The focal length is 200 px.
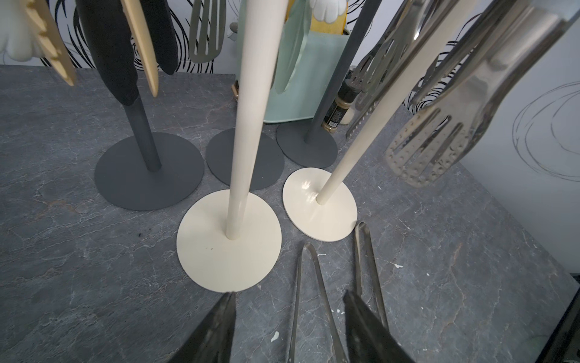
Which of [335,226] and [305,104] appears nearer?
[335,226]

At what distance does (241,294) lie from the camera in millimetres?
250

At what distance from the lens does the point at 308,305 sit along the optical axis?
26.4 centimetres

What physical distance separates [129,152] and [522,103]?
0.847m

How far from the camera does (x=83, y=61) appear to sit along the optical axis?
0.403 meters

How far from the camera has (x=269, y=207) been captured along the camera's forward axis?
0.323 metres

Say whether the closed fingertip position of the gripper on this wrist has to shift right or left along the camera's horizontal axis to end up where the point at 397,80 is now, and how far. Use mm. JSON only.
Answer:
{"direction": "right", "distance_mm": 95}

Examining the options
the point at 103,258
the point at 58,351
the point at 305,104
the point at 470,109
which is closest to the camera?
the point at 470,109

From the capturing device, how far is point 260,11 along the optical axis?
95 millimetres

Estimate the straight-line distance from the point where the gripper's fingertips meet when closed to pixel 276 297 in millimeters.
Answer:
185

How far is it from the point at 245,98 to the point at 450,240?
462 millimetres

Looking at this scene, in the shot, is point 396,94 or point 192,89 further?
point 192,89

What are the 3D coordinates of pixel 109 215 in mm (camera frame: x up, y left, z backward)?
(-38, 227, -258)

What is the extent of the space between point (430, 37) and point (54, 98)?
0.519m

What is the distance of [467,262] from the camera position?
1.234ft

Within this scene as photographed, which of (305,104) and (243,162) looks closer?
(243,162)

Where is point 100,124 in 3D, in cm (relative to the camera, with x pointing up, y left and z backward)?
(9.0, 30.3, -32.7)

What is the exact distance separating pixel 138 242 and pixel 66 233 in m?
0.076

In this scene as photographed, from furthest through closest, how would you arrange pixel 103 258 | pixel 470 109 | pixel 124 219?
1. pixel 124 219
2. pixel 103 258
3. pixel 470 109

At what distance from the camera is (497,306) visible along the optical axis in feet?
1.116

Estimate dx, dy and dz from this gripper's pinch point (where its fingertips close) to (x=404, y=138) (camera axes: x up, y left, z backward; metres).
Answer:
(0.083, -0.091, -0.065)

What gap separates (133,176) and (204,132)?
0.443ft

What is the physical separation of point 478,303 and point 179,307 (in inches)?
17.84

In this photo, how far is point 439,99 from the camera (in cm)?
14.0

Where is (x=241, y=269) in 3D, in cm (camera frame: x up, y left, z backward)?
(-10.3, 6.0, -26.3)

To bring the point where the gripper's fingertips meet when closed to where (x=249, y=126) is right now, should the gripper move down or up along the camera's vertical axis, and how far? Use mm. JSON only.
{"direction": "up", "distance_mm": 88}

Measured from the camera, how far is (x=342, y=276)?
0.976 ft
